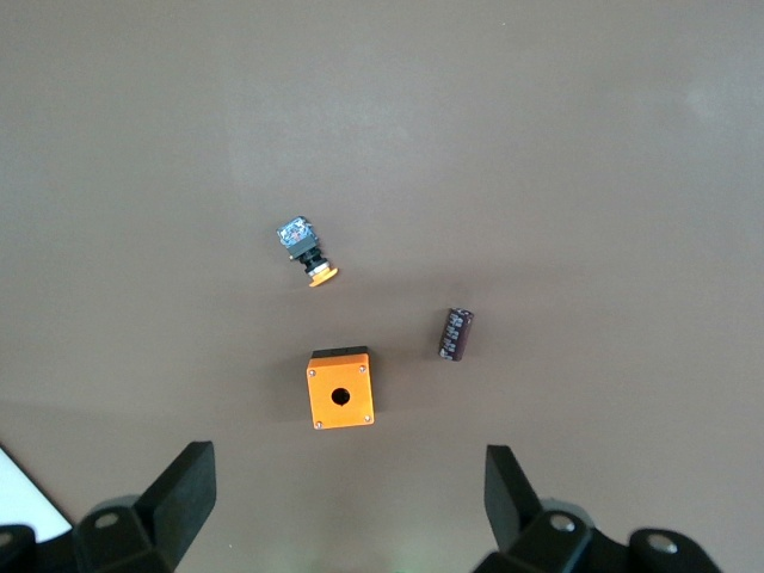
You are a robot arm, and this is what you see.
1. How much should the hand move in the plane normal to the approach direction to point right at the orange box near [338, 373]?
Left by 4.0 cm, down by 8.1 cm.
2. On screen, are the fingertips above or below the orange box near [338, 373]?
Below.
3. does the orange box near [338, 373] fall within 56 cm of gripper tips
Yes.
